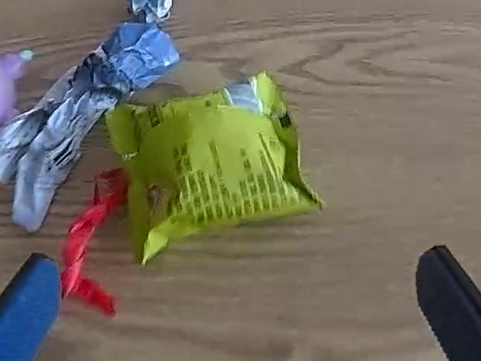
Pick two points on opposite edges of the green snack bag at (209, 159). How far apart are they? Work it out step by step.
Physical span ≈ 8.2 cm
Endpoints: (127, 185), (297, 132)
Span in the image = √((297 - 127)² + (185 - 132)²) = 178 px
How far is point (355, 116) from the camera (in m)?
0.24
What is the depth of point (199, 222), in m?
0.19
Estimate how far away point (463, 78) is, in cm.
25.4
